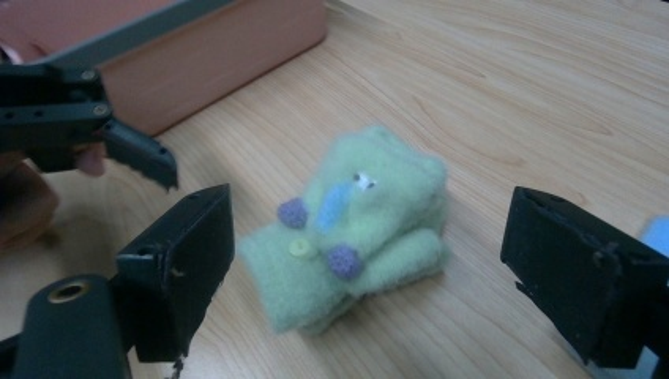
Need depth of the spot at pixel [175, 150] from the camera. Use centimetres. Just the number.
27.4
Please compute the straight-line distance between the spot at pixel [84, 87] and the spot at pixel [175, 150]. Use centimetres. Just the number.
10.3
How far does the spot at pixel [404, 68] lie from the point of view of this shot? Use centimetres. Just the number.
30.1
